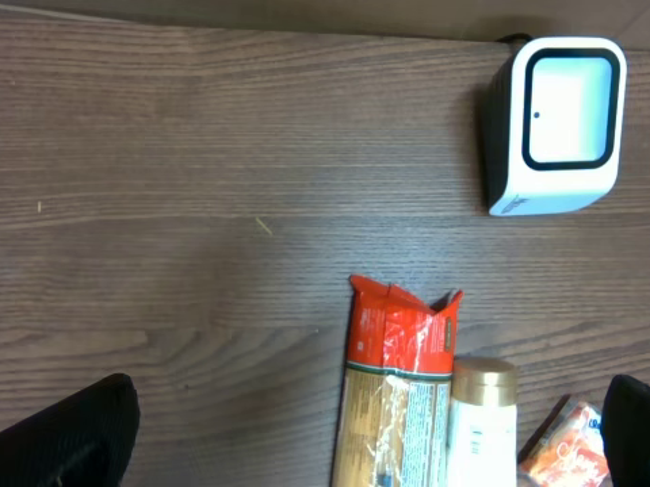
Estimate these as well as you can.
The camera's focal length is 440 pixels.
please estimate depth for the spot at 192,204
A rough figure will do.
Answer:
37 centimetres
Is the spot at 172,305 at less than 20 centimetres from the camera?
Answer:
no
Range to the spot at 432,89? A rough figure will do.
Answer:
38 centimetres
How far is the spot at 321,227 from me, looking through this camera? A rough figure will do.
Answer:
37 centimetres
